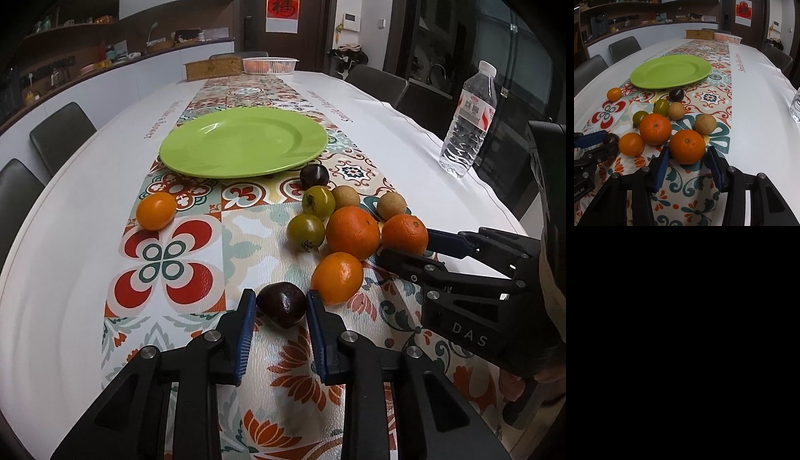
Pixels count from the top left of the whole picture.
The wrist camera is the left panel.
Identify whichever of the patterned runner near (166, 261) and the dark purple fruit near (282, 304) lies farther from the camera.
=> the patterned runner
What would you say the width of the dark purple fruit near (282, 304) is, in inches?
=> 1.1 in
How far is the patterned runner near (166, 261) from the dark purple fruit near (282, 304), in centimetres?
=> 10.0 cm
